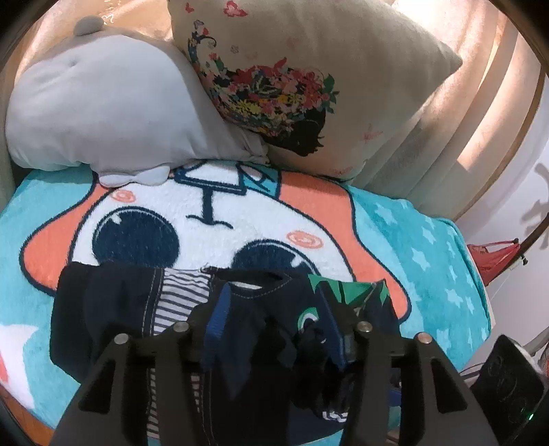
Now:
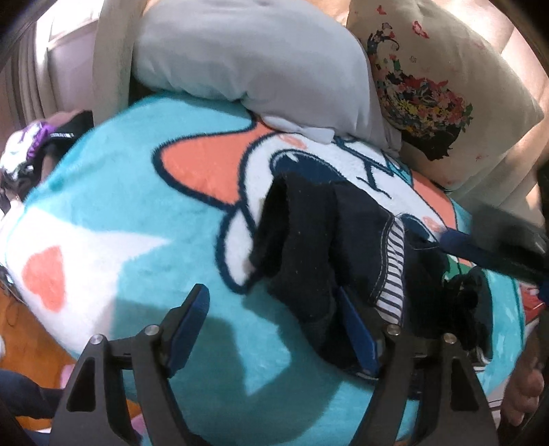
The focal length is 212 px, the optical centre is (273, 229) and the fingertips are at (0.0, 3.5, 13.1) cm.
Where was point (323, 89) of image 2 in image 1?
[129, 134]
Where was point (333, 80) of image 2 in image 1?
[137, 120]
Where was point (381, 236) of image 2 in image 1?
[144, 312]
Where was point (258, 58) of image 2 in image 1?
[69, 131]
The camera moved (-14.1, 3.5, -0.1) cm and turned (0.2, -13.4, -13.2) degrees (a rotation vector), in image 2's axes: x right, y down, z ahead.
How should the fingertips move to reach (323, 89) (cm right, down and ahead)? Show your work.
Same point in image 1: (129, 134)
Lens distortion: too large to triangulate
Depth ≈ 20.8 cm
Right of the camera ≈ 6.0 cm
Down from the camera ≈ -16.9 cm
From the fingertips = (right, down, depth) - fingertips = (6.0, -16.9, 20.8) - (0.0, 3.5, 13.1) = (6.0, -20.4, 7.7) cm
Is that point where the fingertips would close? no
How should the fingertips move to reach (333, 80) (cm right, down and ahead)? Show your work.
Same point in image 1: (137, 120)
Lens distortion: too large to triangulate
Depth ≈ 19.9 cm
Right of the camera ≈ 7.1 cm
Down from the camera ≈ -17.9 cm
From the fingertips = (right, down, depth) - fingertips = (7.1, -17.9, 19.9) - (0.0, 3.5, 13.1) = (7.1, -21.4, 6.8) cm
Is that point where the fingertips would close? no
